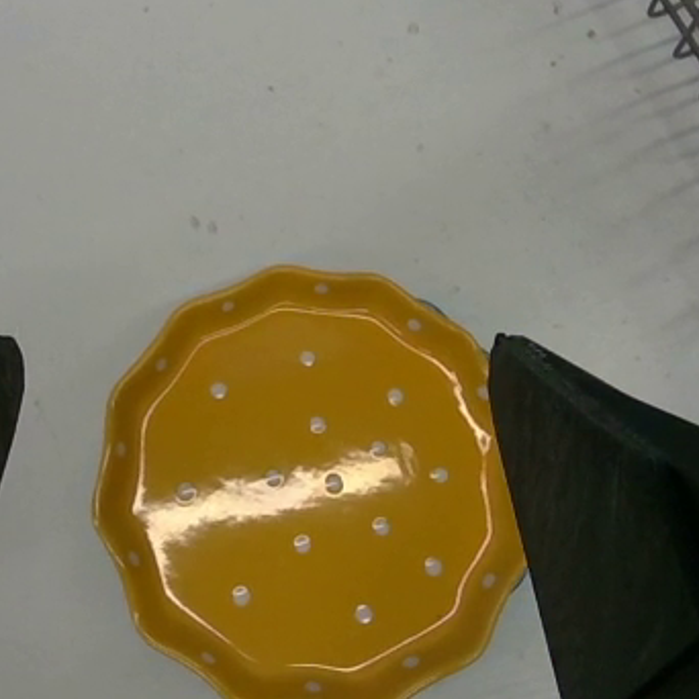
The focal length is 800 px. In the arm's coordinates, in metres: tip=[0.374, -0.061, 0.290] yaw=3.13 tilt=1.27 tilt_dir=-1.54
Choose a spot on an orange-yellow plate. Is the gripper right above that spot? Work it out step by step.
Orange-yellow plate: pixel (307, 528)
Going straight down, the gripper lands at: (338, 484)
Error right in the image ≈ -0.014 m
Error up in the image ≈ -0.018 m
Image right, in the arm's axes = (cos(yaw), sin(yaw)) = (cos(3.13), sin(3.13)) = (-1.000, 0.012)
Image up, in the arm's axes = (-sin(yaw), cos(yaw)) = (-0.012, -1.000)
Move = error right * image right + error up * image up = -0.014 * (-1.000, 0.012) + (-0.018) * (-0.012, -1.000) = (0.014, 0.018) m
Target = tip + move = (0.374, -0.061) + (0.014, 0.018) = (0.388, -0.043) m
Distance to move = sqrt(0.014^2 + 0.018^2) = 0.023 m
Lined up (within 0.02 m)? 0.023 >= 0.02, so no
